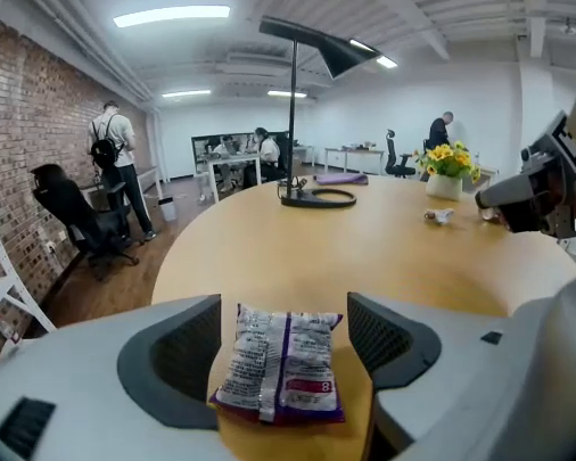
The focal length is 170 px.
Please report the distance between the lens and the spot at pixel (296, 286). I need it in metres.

Approximately 0.227 m.

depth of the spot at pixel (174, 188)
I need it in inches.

Approximately 153.3 in.

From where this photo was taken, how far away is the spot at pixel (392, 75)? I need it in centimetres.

Approximately 250.5 cm.

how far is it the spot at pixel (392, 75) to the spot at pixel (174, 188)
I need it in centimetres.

Approximately 584.6 cm.

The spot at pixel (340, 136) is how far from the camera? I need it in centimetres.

Approximately 453.9 cm.

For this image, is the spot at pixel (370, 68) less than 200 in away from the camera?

Yes.

